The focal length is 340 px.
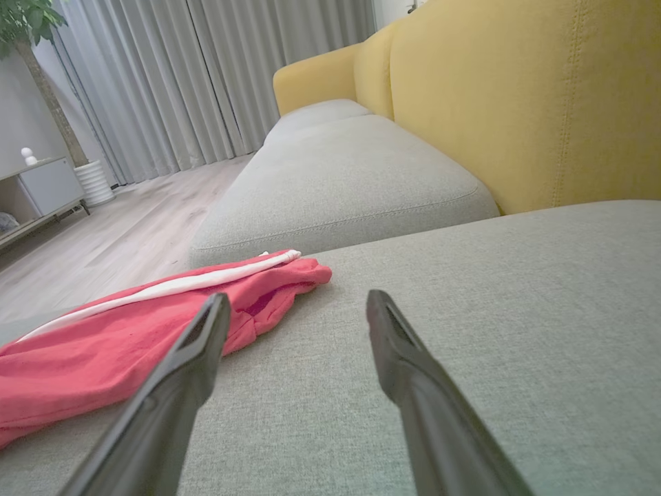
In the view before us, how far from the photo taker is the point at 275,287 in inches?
10.65

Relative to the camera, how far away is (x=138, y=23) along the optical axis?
3.04 meters

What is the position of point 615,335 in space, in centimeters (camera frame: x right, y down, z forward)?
(16.7, 5.2, 20.8)

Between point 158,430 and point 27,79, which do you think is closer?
point 158,430

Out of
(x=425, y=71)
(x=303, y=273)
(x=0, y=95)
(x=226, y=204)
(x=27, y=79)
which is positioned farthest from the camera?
(x=27, y=79)

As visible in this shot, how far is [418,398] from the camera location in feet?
0.24

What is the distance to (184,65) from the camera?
3200mm

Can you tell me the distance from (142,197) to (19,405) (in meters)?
3.04

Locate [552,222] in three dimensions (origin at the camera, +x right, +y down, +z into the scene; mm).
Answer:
(222, -25, 365)

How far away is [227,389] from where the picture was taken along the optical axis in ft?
0.69

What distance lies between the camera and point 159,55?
3154 mm

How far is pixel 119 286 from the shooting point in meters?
1.30

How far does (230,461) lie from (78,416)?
128mm

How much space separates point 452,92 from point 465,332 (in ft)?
2.28

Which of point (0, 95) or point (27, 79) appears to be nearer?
point (0, 95)

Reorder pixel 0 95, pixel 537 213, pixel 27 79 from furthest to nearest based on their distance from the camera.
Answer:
1. pixel 27 79
2. pixel 0 95
3. pixel 537 213

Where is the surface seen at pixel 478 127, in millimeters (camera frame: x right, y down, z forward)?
(267, -218, 664)

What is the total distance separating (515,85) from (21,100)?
360.5 cm

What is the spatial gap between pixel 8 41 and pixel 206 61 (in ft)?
5.07

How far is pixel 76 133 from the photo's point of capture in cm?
313.9

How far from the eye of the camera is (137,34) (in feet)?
10.08

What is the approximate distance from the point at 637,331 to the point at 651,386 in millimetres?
43

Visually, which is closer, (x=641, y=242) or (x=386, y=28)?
(x=641, y=242)
